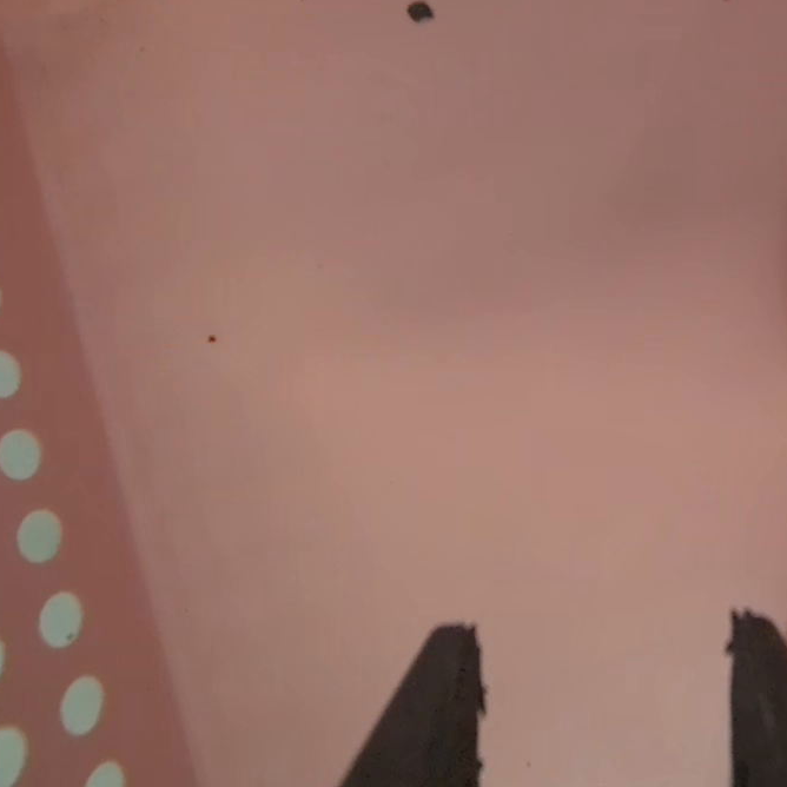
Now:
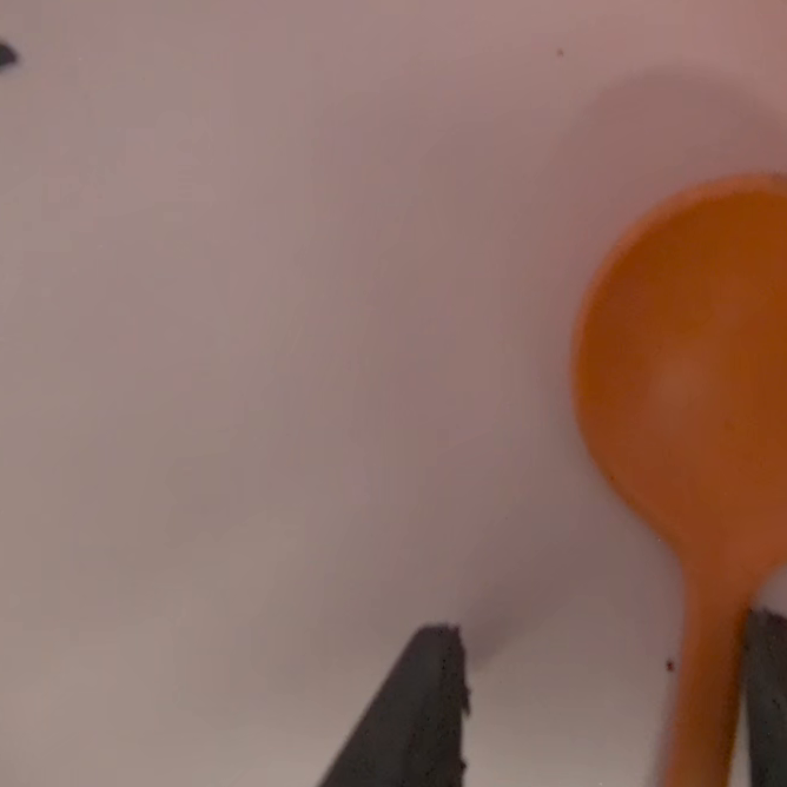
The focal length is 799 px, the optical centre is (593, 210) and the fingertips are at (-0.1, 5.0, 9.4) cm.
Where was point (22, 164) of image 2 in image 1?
[423, 86]
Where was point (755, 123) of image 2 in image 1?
out of view
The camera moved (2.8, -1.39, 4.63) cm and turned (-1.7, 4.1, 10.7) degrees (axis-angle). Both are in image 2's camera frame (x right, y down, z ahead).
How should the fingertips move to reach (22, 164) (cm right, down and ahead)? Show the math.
Match in image 1: (423, 86)
Lens distortion: small
Without the rotation = (423, 86) rotated by (1.7, -4.1, -10.7) degrees = (339, 99)
Disparity in x = 339 − 22 = 317 px
Pixels from centre = 339 − 593 = -254 px
Depth = (focal length × move right − pixels from centre × move ahead) ÷ disparity = (799 × 2.8 − (-254) × 4.63) ÷ 317 = (2237.2 − (-1176.02)) ÷ 317 = 3413.22 ÷ 317 = 10.8 cm
Right of the camera = (x − centre x) × depth ÷ focal length = (22 − 593) × 10.8 ÷ 799 = -7.7 cm
Down from the camera = (y − centre y) × depth ÷ focal length = (164 − 210) × 10.8 ÷ 799 = -0.6 cm
Offset = (right, down, depth) − fingertips = (-7.7, -0.6, 10.8) − (-0.1, 5.0, 9.4) = (-7.6, -5.6, 1.4) cm
If I closed now, would that point be between the fingertips? no
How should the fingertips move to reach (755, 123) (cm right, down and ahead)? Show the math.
Match in image 1: out of view, so can't triangulate
Depth ≈ 9.5 cm
Right of the camera = (x − centre x) × depth ÷ focal length = (755 − 593) × 9.5 ÷ 799 = 1.9 cm
Down from the camera = (y − centre y) × depth ÷ focal length = (123 − 210) × 9.5 ÷ 799 = -1.0 cm
Offset = (right, down, depth) − fingertips = (1.9, -1.0, 9.5) − (-0.1, 5.0, 9.4) = (2.0, -6.0, 0.1) cm
If I closed now, would that point be between the fingertips? no
